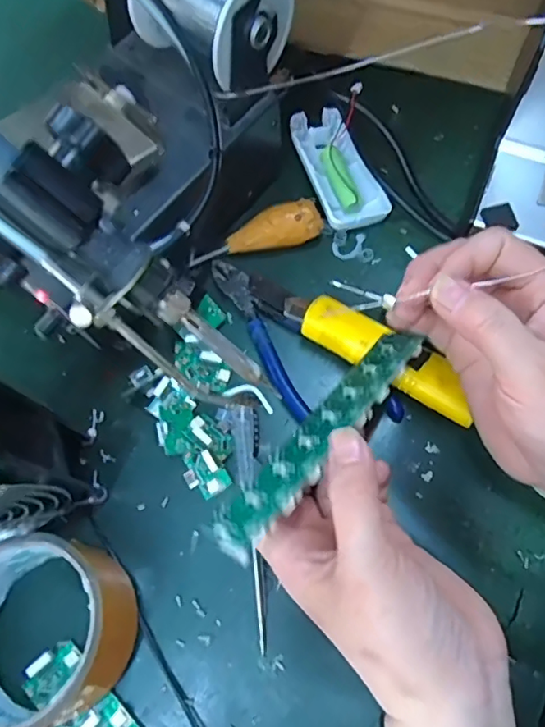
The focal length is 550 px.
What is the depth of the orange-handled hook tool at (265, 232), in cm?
36.5
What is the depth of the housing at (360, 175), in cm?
38.5
